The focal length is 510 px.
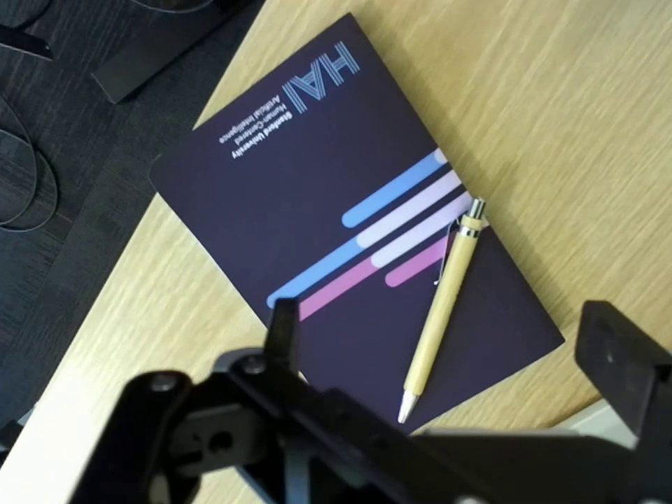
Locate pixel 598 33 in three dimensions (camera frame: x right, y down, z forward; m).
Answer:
(0.134, -0.111, 0.259)

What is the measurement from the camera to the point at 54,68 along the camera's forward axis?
105.6cm

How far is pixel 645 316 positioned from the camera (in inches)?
11.67

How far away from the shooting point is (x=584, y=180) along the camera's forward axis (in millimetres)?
278

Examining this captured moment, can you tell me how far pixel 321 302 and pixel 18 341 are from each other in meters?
1.22

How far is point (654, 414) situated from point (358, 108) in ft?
0.67

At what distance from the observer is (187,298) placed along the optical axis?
0.31 meters

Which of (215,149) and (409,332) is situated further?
(409,332)

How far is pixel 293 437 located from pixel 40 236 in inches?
49.40

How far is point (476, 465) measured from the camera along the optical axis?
0.279 feet

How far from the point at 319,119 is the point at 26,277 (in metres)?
1.17

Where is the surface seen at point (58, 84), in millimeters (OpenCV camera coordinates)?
(-566, -343, 1066)

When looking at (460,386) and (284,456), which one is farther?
(460,386)

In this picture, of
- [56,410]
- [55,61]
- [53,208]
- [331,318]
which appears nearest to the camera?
[331,318]

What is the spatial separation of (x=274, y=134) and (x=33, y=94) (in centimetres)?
103.3

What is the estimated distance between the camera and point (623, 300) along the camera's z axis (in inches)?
11.60

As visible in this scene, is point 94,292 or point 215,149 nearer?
point 215,149

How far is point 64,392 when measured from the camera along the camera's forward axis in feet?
1.06

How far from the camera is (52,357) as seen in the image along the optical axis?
124.6cm

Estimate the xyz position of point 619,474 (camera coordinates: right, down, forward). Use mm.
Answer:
(43, 34, 78)

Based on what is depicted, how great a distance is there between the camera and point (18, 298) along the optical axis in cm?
120.7

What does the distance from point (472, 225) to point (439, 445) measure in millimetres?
191

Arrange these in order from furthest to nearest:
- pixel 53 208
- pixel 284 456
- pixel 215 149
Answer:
pixel 53 208
pixel 215 149
pixel 284 456
